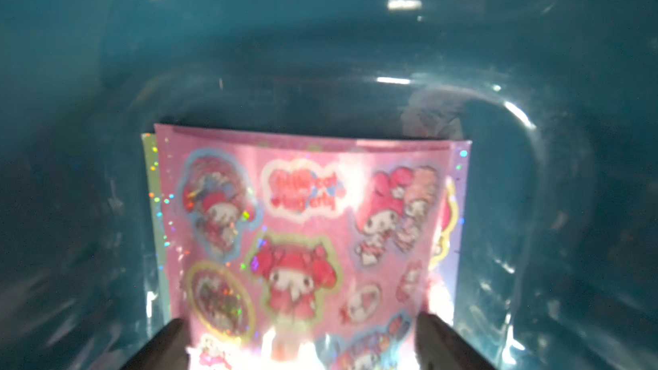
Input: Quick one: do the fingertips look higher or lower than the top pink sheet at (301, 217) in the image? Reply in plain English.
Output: In the image, the fingertips appear lower than the top pink sheet at (301, 217).
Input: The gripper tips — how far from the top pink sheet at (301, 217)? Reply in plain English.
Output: Measured at the fingertips, my distance to the top pink sheet at (301, 217) is 1.8 inches.
